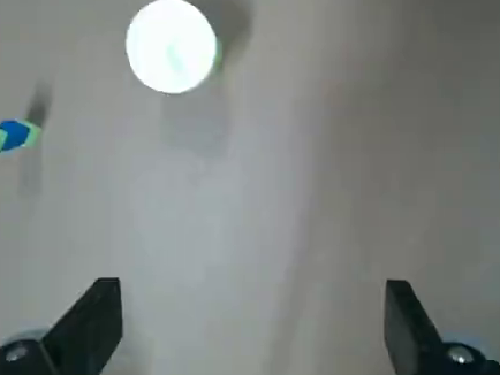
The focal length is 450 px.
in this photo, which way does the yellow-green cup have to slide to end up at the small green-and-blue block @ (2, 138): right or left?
left
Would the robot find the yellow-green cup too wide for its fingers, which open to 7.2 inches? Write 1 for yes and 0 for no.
0
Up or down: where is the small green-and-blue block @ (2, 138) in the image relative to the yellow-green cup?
down
